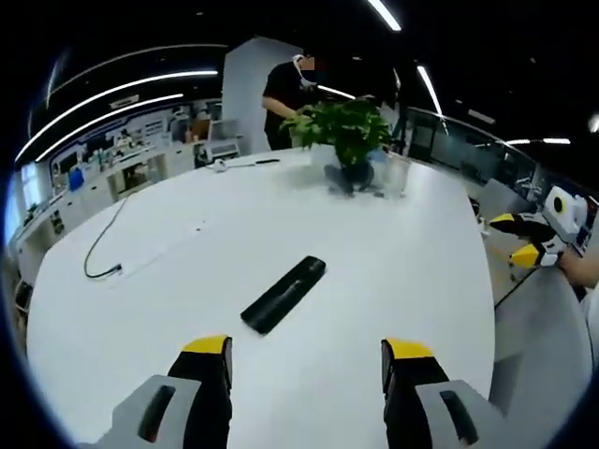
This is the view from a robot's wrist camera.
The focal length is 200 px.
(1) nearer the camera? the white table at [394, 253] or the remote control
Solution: the remote control
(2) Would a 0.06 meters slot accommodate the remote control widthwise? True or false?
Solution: true
